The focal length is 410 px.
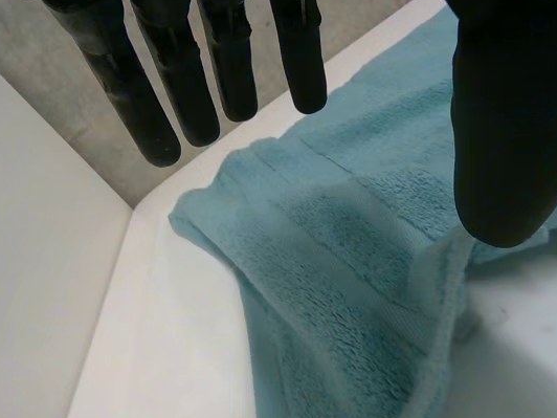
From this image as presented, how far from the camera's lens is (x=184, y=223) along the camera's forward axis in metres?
0.41

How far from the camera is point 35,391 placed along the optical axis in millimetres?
309

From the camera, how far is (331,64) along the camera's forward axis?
25.44 inches

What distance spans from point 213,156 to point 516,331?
0.55m

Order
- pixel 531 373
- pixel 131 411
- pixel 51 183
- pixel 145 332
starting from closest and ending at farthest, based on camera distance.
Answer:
pixel 531 373
pixel 131 411
pixel 145 332
pixel 51 183

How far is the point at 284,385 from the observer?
0.19 m

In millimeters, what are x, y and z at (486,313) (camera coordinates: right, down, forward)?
(80, 41, 155)

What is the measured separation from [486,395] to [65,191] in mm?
534

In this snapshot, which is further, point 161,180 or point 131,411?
point 161,180

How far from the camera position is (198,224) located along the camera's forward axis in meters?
0.38

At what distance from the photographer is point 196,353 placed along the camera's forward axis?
264 millimetres

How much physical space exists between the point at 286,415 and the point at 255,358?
1.67 inches

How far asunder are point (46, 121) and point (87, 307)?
348 mm

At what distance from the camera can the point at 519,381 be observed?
5.21 inches

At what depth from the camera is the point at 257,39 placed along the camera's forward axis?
640 mm

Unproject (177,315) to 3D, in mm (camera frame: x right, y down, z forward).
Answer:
(-77, 81, 316)

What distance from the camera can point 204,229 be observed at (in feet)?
1.20

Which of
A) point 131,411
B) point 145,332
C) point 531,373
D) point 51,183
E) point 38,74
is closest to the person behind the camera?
point 531,373

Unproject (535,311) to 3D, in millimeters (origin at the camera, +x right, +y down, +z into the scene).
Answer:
(94, 38, 145)

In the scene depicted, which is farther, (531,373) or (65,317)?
(65,317)

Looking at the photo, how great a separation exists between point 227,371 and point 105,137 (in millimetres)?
529

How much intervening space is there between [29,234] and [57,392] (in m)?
0.17

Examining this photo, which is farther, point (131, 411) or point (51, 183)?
point (51, 183)
